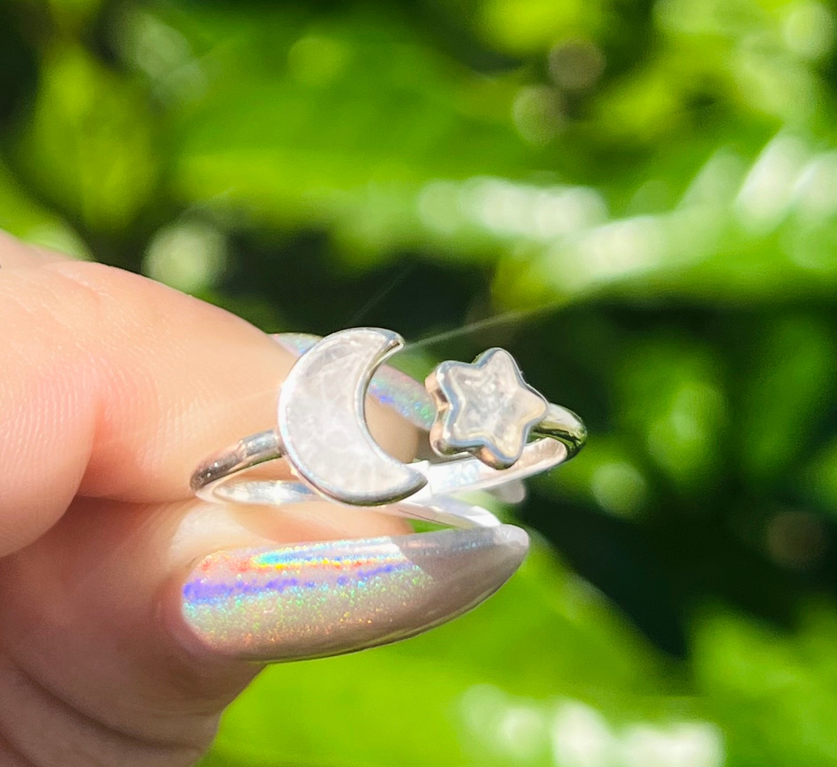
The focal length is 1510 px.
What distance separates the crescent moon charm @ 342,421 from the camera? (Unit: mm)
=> 75 millimetres or so.
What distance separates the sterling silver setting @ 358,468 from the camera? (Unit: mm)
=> 74 millimetres or so.
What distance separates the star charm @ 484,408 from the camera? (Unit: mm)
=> 78 millimetres or so.
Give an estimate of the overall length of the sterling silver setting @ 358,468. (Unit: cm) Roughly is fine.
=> It's 2 centimetres long.
